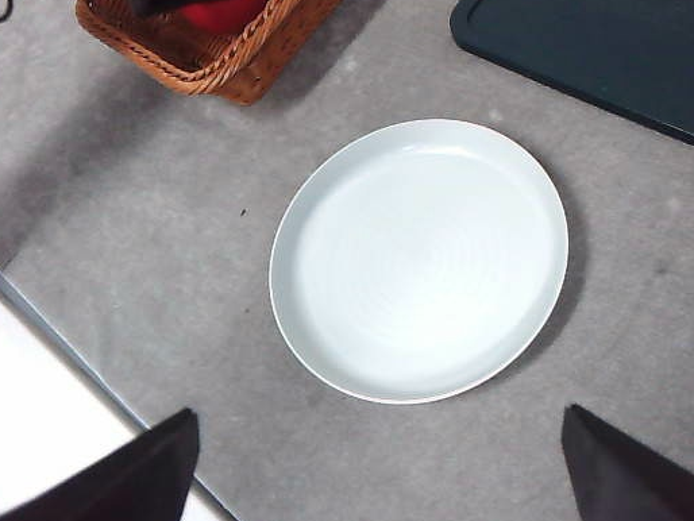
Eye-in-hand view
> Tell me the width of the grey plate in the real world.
About 186 mm.
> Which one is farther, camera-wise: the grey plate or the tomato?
The tomato.
